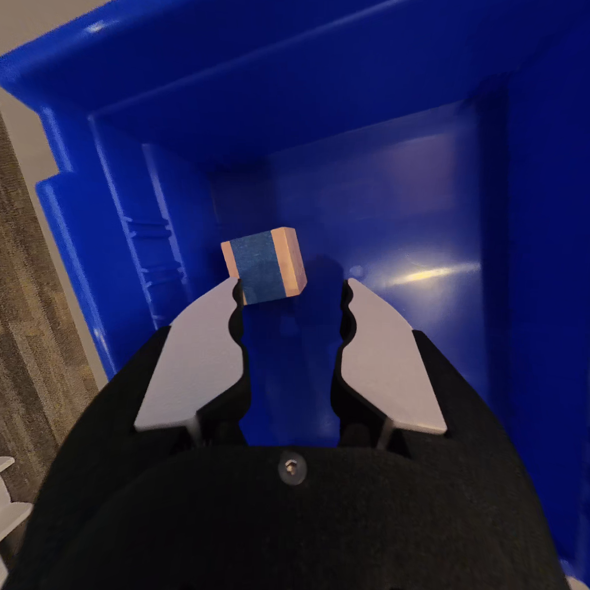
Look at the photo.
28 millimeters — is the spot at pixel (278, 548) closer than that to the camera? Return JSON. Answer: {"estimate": false}
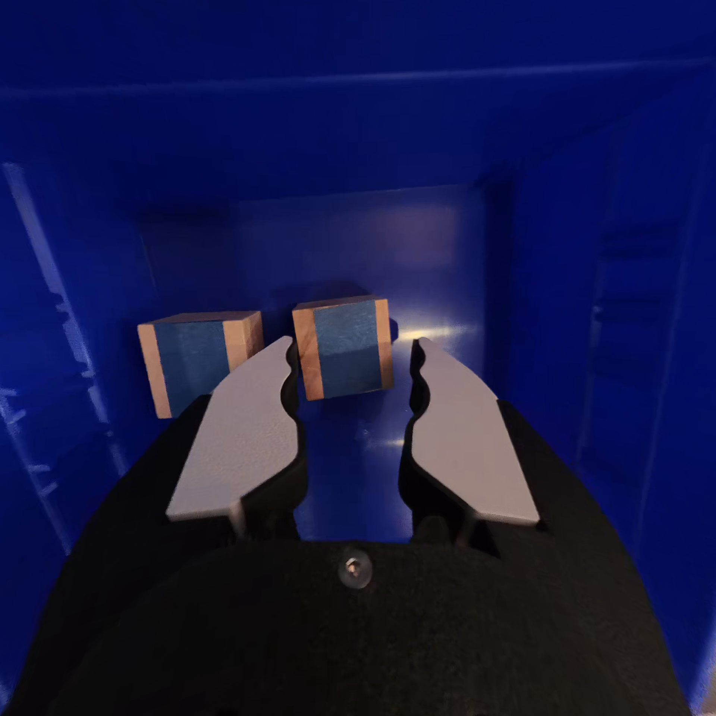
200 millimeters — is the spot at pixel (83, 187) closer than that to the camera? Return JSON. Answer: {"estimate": true}
